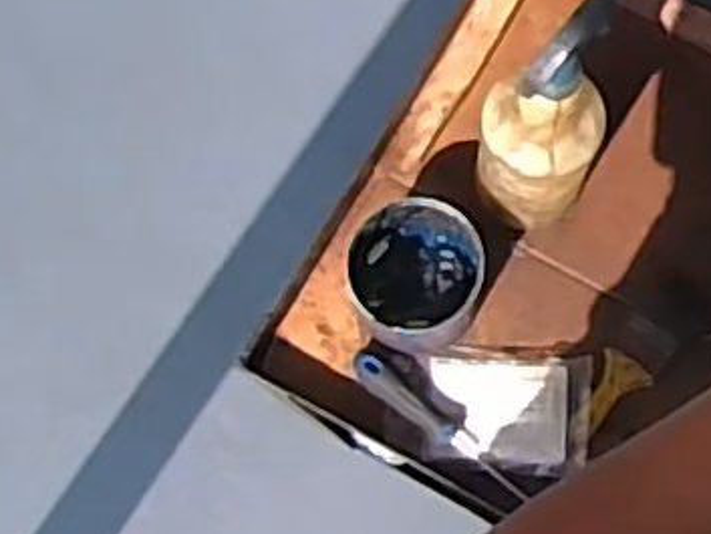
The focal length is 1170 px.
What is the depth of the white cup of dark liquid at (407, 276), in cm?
89.9
